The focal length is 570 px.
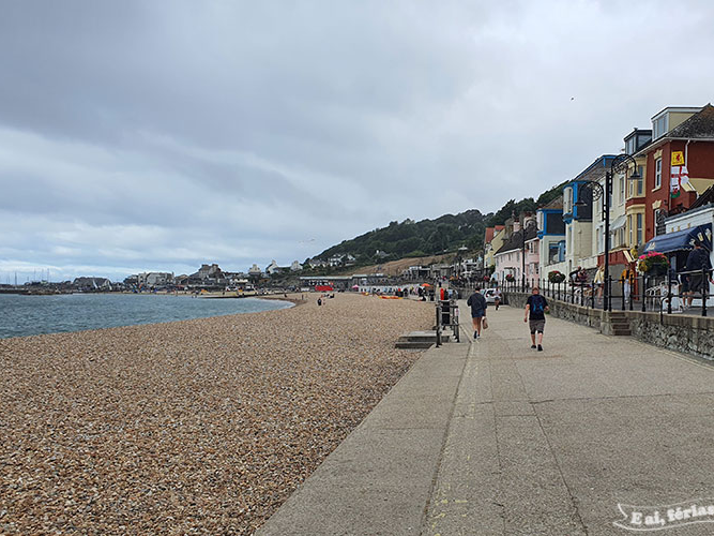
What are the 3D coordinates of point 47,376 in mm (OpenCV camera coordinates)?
(-7640, 2691, 14335)

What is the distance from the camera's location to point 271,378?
1340 cm

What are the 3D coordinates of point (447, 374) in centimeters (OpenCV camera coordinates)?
(175, 204, 1076)

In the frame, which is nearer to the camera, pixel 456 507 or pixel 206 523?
pixel 456 507

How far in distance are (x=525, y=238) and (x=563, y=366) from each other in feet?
159

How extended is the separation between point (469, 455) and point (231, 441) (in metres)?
4.01

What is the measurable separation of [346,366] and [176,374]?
4.29 meters

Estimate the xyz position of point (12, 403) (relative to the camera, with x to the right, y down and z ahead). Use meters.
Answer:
(-6.61, 2.60, 11.16)

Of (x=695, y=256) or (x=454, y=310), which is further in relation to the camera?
(x=454, y=310)

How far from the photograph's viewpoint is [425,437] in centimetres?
625

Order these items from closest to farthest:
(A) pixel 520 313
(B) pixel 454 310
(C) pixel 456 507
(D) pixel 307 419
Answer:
(C) pixel 456 507
(D) pixel 307 419
(B) pixel 454 310
(A) pixel 520 313

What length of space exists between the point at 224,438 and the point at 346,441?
8.31 ft

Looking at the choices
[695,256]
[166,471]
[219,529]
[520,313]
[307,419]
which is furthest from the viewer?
[520,313]

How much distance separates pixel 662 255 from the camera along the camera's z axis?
18.5 m

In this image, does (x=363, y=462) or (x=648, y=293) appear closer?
(x=363, y=462)

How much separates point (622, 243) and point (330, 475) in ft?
103

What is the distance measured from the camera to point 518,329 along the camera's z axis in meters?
20.9

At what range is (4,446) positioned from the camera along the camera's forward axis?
8214 millimetres

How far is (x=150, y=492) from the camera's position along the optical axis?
20.5ft

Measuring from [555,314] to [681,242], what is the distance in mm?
9795

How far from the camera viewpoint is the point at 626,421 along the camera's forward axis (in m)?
6.15

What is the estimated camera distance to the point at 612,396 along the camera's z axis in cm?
756

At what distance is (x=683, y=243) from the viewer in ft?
59.2
